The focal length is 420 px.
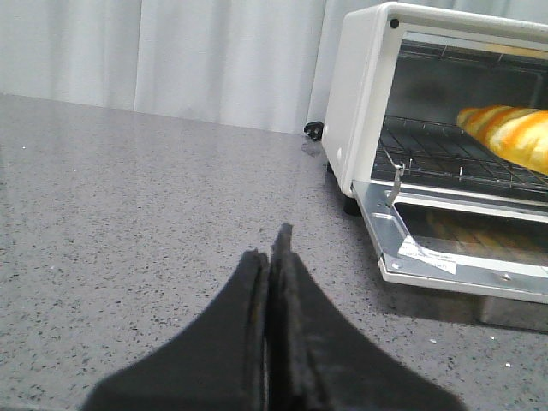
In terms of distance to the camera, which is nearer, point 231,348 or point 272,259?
point 231,348

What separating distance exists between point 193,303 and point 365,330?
4.33 inches

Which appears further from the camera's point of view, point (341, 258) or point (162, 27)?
point (162, 27)

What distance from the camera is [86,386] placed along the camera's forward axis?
7.84 inches

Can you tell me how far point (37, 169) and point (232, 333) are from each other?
0.45m

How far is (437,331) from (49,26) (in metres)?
0.76

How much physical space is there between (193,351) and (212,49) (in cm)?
72.7

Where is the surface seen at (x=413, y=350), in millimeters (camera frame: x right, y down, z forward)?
(83, 99, 255)

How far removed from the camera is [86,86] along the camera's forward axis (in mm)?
760

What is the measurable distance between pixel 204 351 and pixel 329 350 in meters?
0.02

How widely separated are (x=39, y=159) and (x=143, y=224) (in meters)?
0.20

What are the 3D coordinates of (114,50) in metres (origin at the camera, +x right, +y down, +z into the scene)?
(-0.279, -0.237, 0.736)

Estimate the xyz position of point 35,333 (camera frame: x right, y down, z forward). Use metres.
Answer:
(-0.128, 0.079, 0.227)

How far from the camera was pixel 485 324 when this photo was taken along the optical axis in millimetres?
291

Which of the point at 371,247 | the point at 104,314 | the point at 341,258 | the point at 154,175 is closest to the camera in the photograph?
the point at 104,314

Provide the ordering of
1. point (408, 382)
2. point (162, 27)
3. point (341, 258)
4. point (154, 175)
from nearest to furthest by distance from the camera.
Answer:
1. point (408, 382)
2. point (341, 258)
3. point (154, 175)
4. point (162, 27)

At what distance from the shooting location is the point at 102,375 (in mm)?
207

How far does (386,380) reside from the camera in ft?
0.20

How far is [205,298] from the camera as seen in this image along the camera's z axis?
0.28m

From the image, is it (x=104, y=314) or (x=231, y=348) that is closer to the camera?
(x=231, y=348)

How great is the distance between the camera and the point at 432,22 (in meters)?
0.36

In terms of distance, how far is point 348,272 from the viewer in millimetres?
331

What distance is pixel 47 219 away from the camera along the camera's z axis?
34.8 centimetres
